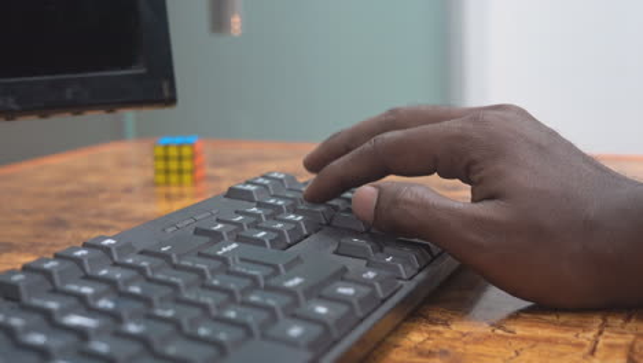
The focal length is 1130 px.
Say whether the surface at (429, 142) sits closer to the lens than the rubik's cube at (179, 161) does. (Y/N)

Y.

how far is the surface at (98, 26) from the rubik's cube at (179, 161) in real life

Around 32.4 cm.

Which is the far one, the surface at (98, 26) or the surface at (176, 156)?

The surface at (176, 156).

what is distance of the surface at (504, 182) to the camera

Around 89.1 cm.

